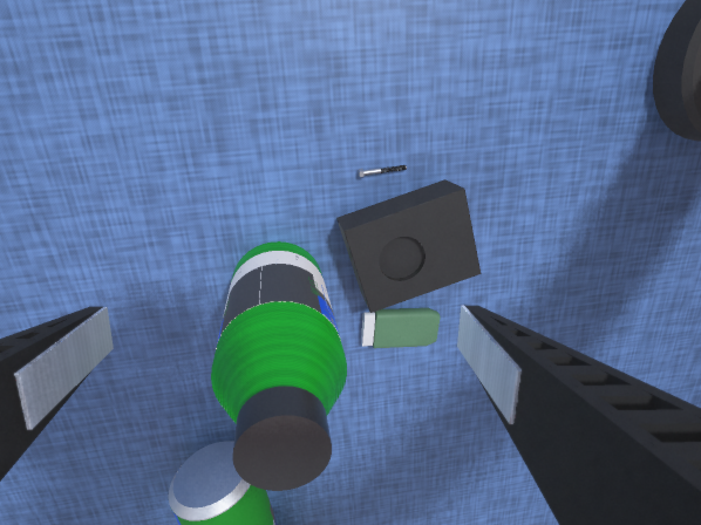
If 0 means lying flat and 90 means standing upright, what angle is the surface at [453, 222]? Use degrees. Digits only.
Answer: 0
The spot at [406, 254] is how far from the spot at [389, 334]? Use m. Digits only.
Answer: 0.059
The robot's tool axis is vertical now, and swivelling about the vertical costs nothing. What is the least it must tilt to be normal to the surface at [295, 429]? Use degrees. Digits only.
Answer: 0
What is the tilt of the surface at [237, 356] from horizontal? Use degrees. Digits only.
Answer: 61
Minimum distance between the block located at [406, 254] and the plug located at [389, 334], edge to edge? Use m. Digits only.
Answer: 0.011
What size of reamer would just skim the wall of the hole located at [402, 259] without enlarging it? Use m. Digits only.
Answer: 0.025
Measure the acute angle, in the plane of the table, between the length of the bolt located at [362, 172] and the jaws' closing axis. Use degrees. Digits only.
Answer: 7
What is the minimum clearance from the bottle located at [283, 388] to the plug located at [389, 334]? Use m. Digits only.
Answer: 0.029
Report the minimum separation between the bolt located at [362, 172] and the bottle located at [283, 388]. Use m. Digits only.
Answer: 0.051
